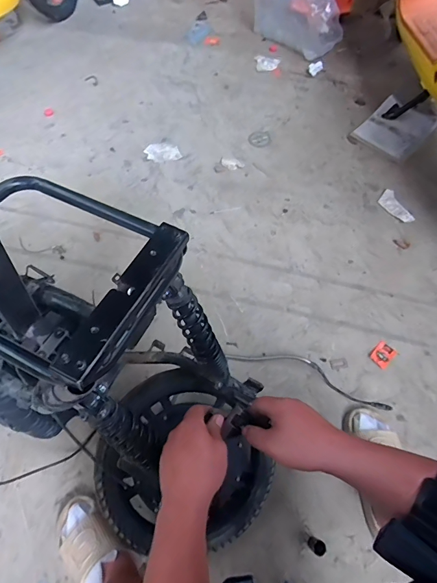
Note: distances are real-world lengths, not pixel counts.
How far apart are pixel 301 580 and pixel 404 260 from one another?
35.69 inches

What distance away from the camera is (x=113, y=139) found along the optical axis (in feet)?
4.44

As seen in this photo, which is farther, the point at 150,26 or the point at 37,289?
the point at 150,26

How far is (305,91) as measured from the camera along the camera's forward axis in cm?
149.8

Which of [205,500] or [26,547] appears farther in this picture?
[26,547]

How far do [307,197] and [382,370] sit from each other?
2.006ft

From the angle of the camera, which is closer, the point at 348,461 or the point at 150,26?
the point at 348,461

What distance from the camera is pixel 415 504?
0.36 m

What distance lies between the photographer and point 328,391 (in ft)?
3.14

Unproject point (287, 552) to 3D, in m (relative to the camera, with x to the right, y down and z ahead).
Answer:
(0.150, 0.568, 0.804)

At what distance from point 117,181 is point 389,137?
1049 millimetres

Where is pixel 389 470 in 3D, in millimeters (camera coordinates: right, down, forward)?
(177, 184, 380)

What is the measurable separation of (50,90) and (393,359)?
1628 mm

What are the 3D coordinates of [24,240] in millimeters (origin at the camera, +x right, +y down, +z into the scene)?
(-622, -164, 1189)

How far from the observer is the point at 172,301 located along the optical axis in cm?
54.0

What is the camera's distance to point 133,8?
5.797 ft

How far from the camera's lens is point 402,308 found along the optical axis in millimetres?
1086

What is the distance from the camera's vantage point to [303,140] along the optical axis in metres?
1.39

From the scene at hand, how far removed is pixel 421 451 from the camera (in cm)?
88.5

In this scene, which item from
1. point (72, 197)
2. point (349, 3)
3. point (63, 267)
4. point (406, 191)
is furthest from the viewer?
point (349, 3)

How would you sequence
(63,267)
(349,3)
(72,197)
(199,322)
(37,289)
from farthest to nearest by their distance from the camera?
(349,3), (63,267), (37,289), (199,322), (72,197)

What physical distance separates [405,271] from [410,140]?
59.3cm

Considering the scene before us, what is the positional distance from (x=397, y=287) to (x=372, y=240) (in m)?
0.17
